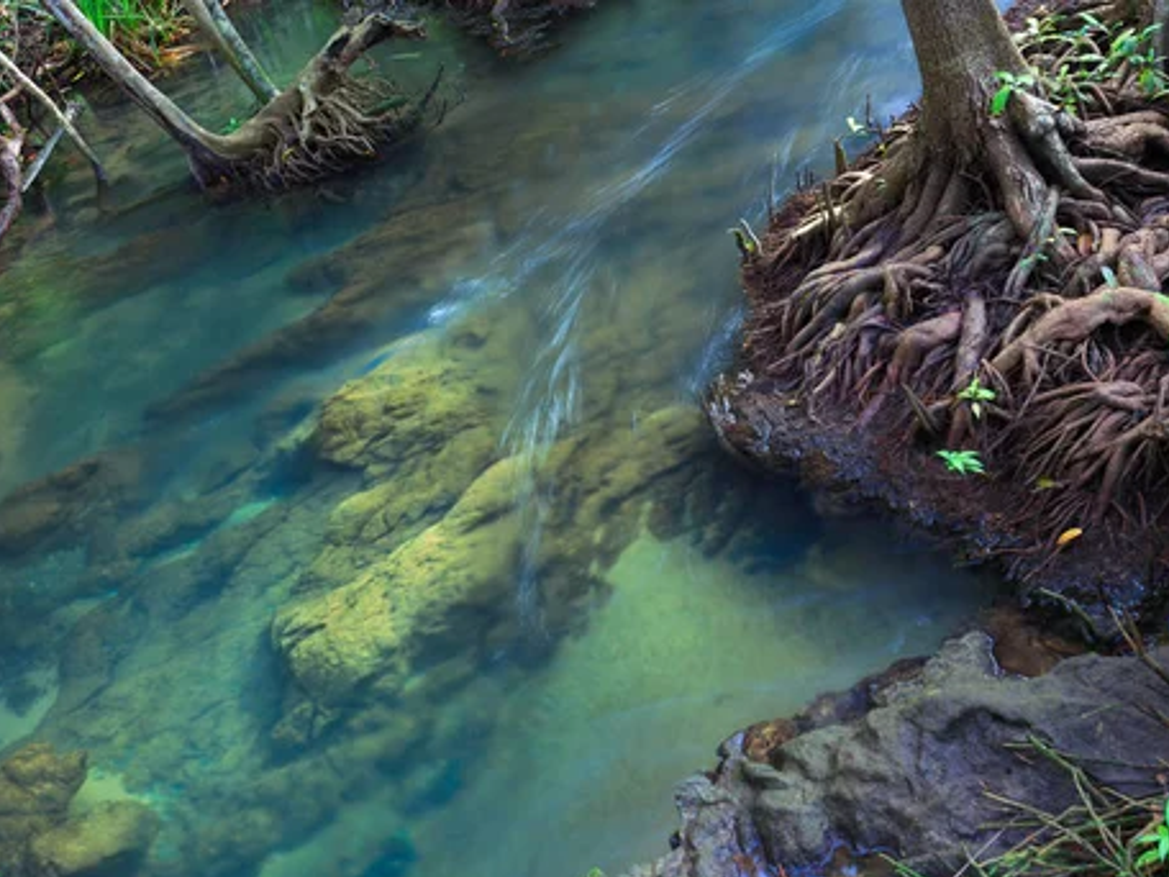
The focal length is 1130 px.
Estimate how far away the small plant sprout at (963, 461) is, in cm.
471.1
